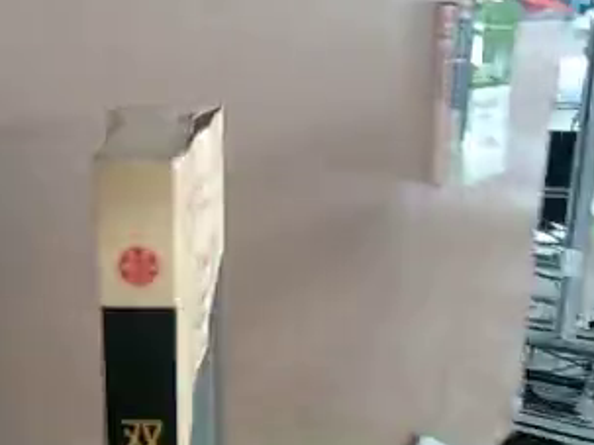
Between pixel (583, 148) and pixel (389, 385), the lens is nearest to pixel (389, 385).
In this image, the depth of pixel (330, 395) is roughly 34.3 inches.
In the depth comparison of pixel (8, 169) and pixel (275, 361), the closer one is pixel (8, 169).
